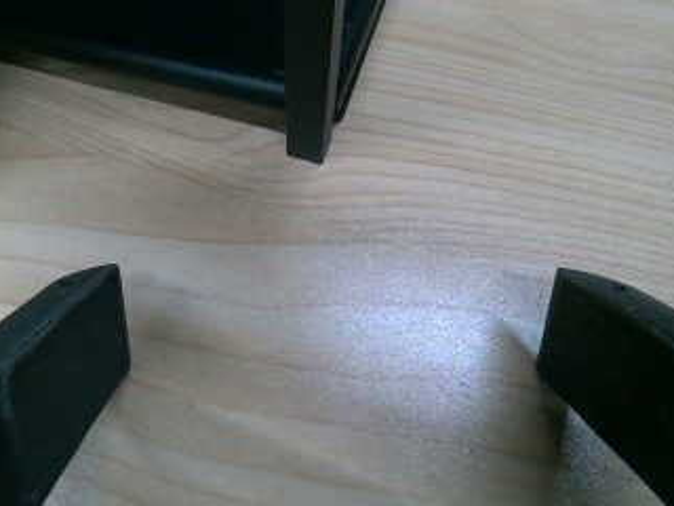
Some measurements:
Point (154, 365) has a depth from the camera of 13.1cm.
Point (51, 327) has a depth from the camera of 6.9cm.
Point (236, 422) has a depth from the camera of 12.7cm.
